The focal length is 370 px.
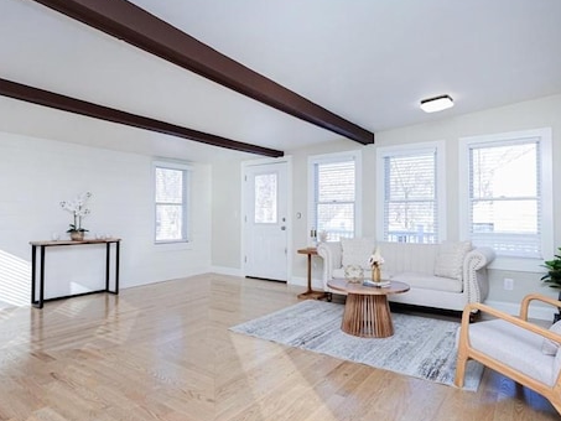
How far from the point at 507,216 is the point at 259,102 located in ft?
10.6

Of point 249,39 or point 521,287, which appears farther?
point 521,287

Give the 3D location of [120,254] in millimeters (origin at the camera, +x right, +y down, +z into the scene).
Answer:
(-2563, 700, 5766)

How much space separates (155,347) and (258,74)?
2.54 metres

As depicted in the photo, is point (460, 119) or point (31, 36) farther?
point (460, 119)

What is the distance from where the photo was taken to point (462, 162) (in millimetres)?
4697

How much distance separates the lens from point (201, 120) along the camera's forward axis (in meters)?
4.42

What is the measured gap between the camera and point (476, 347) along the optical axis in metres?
2.41

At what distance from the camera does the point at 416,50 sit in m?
2.86

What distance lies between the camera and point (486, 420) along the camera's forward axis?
212 centimetres

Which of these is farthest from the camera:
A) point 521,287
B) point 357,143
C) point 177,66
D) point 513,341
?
point 357,143

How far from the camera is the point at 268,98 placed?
328 cm

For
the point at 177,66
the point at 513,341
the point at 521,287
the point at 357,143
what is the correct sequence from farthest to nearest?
the point at 357,143 → the point at 521,287 → the point at 177,66 → the point at 513,341

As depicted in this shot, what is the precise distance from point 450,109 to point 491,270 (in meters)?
1.99

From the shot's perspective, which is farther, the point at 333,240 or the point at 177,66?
the point at 333,240

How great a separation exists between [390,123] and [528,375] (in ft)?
11.4

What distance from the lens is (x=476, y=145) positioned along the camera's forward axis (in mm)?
4643

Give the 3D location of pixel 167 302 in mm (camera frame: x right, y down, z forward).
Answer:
(-1516, 1232, 4859)

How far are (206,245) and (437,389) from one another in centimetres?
551

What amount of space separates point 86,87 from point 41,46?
0.73 metres

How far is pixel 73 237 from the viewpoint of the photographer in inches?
194

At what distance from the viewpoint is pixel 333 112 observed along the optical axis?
171 inches

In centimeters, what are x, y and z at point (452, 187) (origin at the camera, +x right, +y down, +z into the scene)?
(218, -29, 477)
